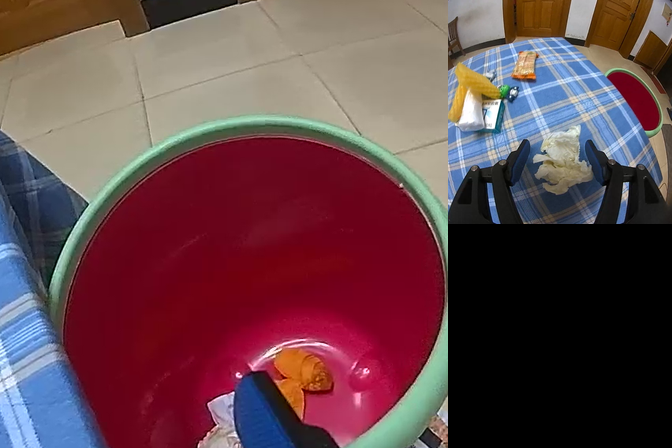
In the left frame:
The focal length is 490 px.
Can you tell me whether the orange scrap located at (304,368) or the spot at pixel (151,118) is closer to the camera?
The orange scrap located at (304,368).

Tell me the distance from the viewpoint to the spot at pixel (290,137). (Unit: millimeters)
323 mm.

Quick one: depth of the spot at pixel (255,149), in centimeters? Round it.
34 cm.

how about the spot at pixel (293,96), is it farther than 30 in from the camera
Yep.

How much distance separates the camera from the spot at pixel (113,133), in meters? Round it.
1.33 m.

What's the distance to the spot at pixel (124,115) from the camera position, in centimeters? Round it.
138 cm.

